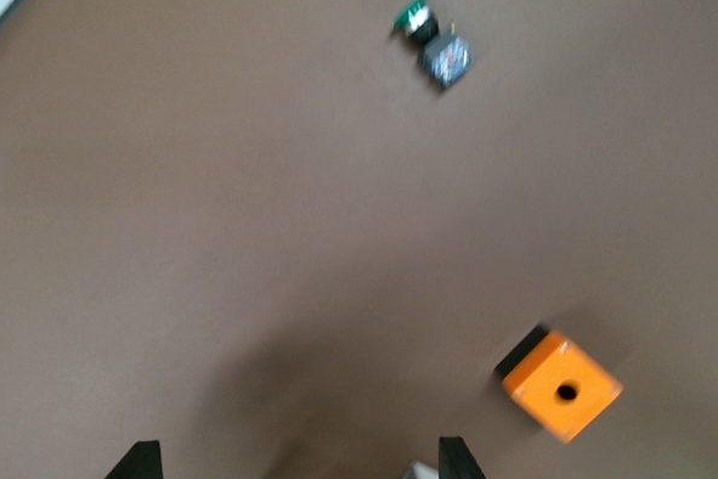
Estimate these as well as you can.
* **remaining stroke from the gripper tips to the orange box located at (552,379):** 277 mm
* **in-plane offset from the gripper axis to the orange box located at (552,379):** right by 225 mm, down by 74 mm
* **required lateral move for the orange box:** right
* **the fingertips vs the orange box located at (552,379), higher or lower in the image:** lower
